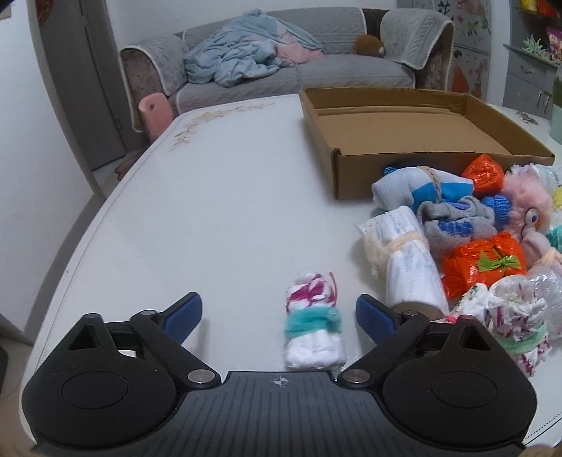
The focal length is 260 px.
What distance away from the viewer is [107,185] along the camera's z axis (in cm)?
141.6

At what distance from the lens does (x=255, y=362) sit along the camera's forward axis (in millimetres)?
143

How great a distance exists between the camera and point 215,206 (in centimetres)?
25.4

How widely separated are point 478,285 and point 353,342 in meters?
0.082

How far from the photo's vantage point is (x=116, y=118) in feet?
5.034

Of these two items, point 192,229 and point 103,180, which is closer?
point 192,229

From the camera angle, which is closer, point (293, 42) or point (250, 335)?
point (250, 335)

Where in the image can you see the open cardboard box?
[403, 162]

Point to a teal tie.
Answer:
(312, 321)

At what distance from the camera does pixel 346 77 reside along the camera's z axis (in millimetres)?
1001

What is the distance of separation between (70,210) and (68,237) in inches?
5.16

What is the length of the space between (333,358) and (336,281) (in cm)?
6.7

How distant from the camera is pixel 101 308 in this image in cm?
18.1

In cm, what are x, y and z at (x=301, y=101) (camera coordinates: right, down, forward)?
(2.7, -18.1, 31.2)

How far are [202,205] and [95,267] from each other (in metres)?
0.131

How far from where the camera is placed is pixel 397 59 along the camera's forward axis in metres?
1.060

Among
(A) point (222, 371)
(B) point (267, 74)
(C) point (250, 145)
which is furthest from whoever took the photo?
(B) point (267, 74)

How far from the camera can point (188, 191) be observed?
0.282 metres

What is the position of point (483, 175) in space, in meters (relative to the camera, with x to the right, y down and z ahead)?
(0.184, -0.058, 0.182)

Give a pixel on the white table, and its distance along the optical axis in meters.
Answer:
(210,210), 0.251 meters
